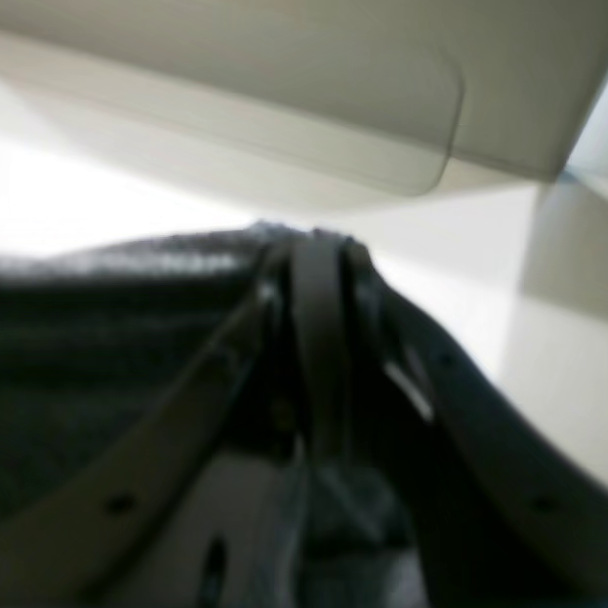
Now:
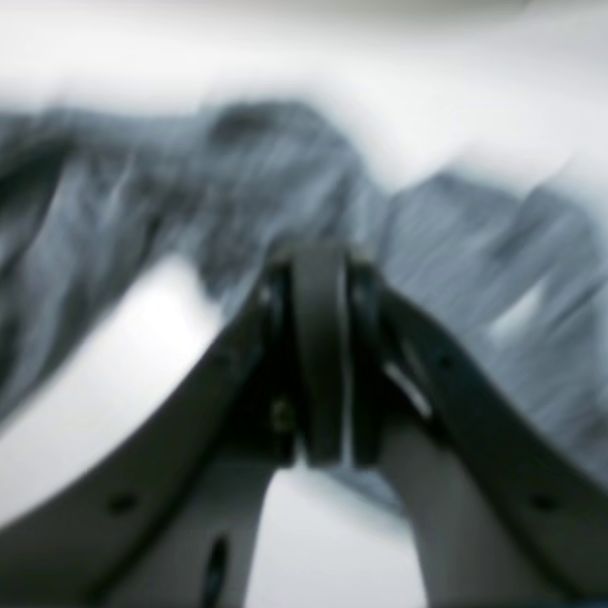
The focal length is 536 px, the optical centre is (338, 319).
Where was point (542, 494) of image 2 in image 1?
on the gripper
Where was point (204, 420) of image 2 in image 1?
on the gripper
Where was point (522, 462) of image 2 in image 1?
on the gripper
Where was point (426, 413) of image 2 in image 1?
on the gripper
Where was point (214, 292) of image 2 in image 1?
hidden
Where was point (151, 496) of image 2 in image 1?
on the gripper
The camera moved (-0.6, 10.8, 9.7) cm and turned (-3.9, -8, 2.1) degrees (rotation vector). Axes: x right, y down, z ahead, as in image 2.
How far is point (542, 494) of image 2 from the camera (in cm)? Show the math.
Match in image 1: it moves with the camera, so can't triangulate
Estimated depth ≈ 5.9 cm
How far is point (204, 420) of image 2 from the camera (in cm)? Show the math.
Match in image 1: it moves with the camera, so can't triangulate
Estimated depth ≈ 7.2 cm
